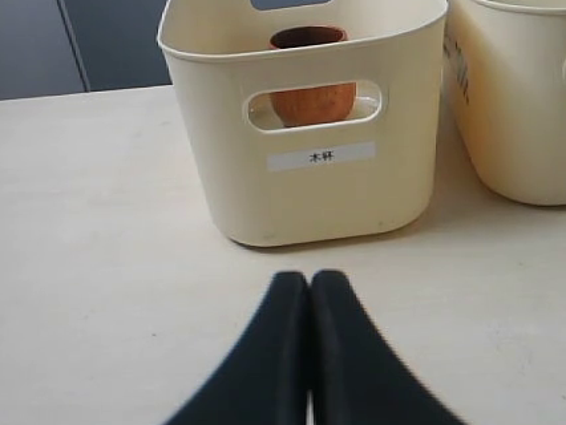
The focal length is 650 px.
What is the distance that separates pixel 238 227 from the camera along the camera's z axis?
0.457 m

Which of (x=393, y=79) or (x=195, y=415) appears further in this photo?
(x=393, y=79)

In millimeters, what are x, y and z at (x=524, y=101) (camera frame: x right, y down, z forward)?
(157, -72, 417)

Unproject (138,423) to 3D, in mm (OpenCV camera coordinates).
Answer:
(-75, 109, 359)

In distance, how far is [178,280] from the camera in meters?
0.451

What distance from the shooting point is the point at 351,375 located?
0.084m

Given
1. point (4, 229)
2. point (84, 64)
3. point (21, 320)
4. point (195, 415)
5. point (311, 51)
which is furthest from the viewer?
point (84, 64)

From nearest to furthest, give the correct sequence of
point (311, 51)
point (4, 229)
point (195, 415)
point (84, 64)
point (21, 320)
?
point (195, 415)
point (311, 51)
point (21, 320)
point (4, 229)
point (84, 64)

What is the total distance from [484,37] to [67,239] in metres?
0.336

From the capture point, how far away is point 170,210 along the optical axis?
523 mm

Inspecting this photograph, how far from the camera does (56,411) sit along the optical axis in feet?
1.225

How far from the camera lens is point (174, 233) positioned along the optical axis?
1.631ft

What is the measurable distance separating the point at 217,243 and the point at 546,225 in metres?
0.232

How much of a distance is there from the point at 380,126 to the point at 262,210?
98 mm

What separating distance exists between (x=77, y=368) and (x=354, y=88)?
0.305 metres

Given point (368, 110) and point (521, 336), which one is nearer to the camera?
point (521, 336)

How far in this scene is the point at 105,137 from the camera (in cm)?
63.6

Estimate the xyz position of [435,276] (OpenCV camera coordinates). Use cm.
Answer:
(9.8, 4.1, 42.3)

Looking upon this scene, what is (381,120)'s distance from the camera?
1.325 ft

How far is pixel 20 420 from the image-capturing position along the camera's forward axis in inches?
14.63

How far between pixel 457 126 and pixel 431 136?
0.148 metres

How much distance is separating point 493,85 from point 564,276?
13.1cm
